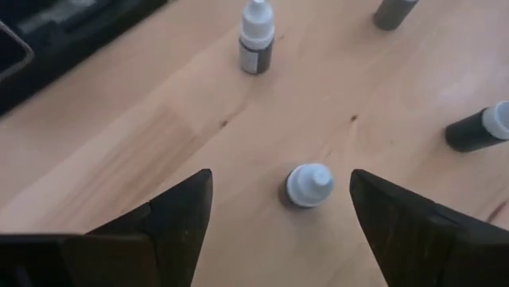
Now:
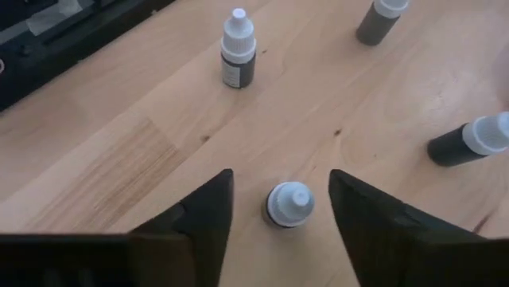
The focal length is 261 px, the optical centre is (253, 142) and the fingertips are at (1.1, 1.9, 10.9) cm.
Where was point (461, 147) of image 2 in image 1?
[480, 132]
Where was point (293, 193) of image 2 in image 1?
[313, 174]
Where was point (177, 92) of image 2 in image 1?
[195, 79]
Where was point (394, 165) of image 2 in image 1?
[411, 151]
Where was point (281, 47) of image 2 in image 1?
[298, 33]
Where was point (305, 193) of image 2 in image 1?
[325, 173]
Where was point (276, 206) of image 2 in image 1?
[295, 187]
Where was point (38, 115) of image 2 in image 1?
[62, 102]
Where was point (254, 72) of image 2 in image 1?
[271, 58]
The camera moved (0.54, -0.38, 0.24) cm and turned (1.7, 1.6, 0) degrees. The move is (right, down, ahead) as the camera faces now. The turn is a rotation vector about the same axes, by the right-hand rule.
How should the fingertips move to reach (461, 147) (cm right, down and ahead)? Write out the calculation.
In image 1: (480, 132)
Lens distortion: small
With the camera's turn undone = (480, 132) rotated by (-1.7, -1.6, 0) degrees = (467, 140)
Parallax in y = 140 - 147 = -7 px, too small to triangulate
Estimated depth ≈ 13.2 cm
Right of the camera ≈ 10.7 cm
Down from the camera ≈ 0.2 cm
Offset = (right, down, depth) - fingertips = (10.7, 0.2, 13.2) - (1.1, 1.9, 10.9) = (9.6, -1.7, 2.3) cm
Between the fingers? no
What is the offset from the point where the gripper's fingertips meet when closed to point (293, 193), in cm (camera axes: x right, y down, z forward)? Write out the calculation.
In image 1: (313, 174)
Lens distortion: small
With the camera's turn undone = (313, 174) rotated by (-1.7, -1.6, 0) degrees = (306, 182)
Parallax in x = 306 - 293 = 13 px
Pixels from centre = 306 - 253 = 53 px
Depth = (focal length * move right - pixels from centre * move ahead) / parallax = (261 * 0.54 - 53 * 0.24) / 13 = (140.94 - 12.72) / 13 = 128.22 / 13 = 9.9 cm
Right of the camera = (x - centre x) * depth / focal length = (293 - 253) * 9.9 / 261 = 1.5 cm
Down from the camera = (y - centre y) * depth / focal length = (193 - 142) * 9.9 / 261 = 1.9 cm
Offset = (right, down, depth) - fingertips = (1.5, 1.9, 9.9) - (1.1, 1.9, 10.9) = (0.4, 0.0, -1.0) cm
Between the fingers? yes
